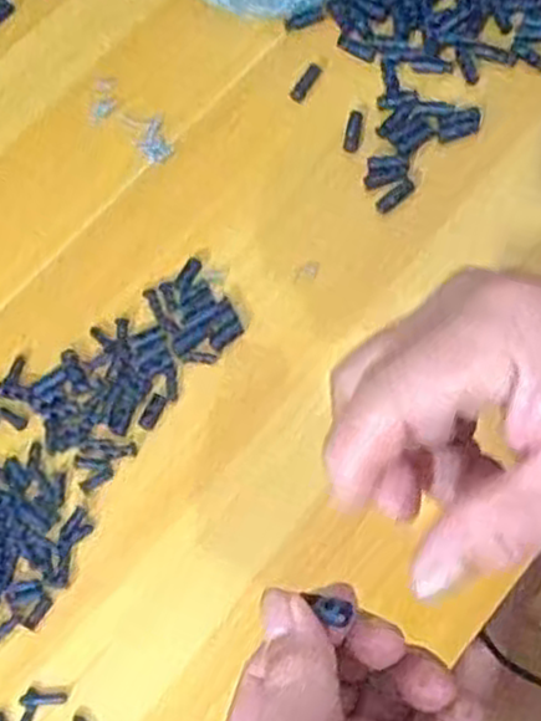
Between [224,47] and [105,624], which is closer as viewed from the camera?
[105,624]

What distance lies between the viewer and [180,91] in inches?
21.23

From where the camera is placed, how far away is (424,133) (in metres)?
0.503

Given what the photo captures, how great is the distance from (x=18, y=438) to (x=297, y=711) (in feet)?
0.885

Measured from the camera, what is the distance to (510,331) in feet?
0.781

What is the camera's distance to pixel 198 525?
0.425 meters

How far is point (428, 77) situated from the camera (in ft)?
1.696

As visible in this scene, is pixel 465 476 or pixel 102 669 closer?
pixel 465 476

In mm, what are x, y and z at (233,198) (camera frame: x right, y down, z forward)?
(-19, -85, 507)

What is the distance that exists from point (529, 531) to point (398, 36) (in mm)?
368

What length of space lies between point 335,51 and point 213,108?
0.076 metres

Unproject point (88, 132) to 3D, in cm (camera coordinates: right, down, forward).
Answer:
(-9.8, -12.4, 53.6)

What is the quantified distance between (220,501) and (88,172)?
0.208 m

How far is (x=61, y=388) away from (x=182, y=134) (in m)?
0.161

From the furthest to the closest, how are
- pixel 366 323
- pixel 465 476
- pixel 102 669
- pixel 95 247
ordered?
pixel 95 247 > pixel 366 323 > pixel 102 669 > pixel 465 476

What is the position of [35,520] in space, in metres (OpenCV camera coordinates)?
(-0.110, 0.077, 0.442)

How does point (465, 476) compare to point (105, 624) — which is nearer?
point (465, 476)

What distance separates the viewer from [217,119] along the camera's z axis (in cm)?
53.0

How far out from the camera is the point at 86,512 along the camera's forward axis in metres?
0.442

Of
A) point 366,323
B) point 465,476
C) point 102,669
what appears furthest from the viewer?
point 366,323

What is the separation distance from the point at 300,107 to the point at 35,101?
15.0 centimetres

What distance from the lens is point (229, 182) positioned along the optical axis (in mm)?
511

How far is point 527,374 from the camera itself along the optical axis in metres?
0.239
